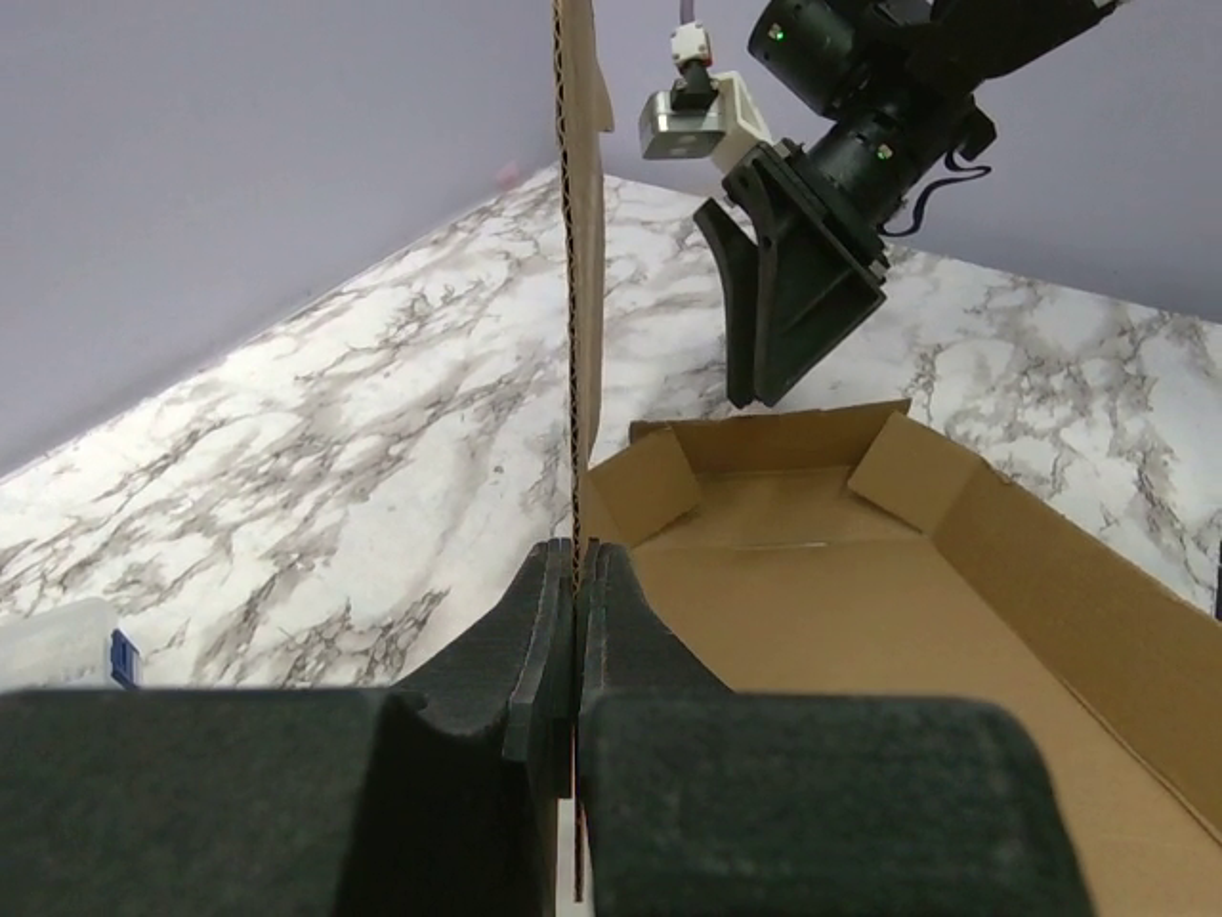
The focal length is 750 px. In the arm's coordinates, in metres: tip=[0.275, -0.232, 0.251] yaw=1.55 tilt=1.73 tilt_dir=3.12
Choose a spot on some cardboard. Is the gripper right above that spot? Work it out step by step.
Cardboard: at (825, 553)
Going straight down, the gripper lands: below the picture
Offset right in the picture ≈ 0.122 m
Offset up in the picture ≈ 0.203 m
Picture right, in the arm's axes = (cos(yaw), sin(yaw)) = (cos(1.55), sin(1.55)) = (0.021, 1.000)
Picture up, in the arm's axes = (-sin(yaw), cos(yaw)) = (-1.000, 0.021)
Move = offset right × picture right + offset up × picture up = 0.122 × (0.021, 1.000) + 0.203 × (-1.000, 0.021) = (-0.200, 0.126) m
Target = tip + move = (0.275, -0.232) + (-0.200, 0.126) = (0.075, -0.106) m
Distance to move = √((-0.200)² + 0.126²) = 0.236 m
Lined up (within 0.02 m)? 0.236 ≥ 0.02, so no
